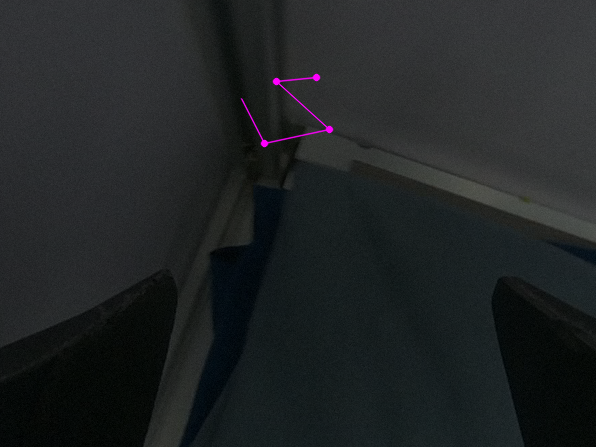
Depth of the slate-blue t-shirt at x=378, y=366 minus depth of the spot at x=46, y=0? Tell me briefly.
0.112 m behind.
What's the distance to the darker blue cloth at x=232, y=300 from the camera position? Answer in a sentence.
That's 0.239 m.
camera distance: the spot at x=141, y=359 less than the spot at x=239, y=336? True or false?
True
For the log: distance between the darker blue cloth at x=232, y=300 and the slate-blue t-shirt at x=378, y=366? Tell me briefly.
Around 0.070 m, point to point.
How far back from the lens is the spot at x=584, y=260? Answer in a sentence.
It's roughly 0.237 m from the lens.
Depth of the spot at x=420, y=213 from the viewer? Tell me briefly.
0.242 m.
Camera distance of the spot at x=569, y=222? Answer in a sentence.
I'd say 0.272 m.
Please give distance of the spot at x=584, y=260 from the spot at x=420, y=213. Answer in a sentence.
It's about 0.081 m.
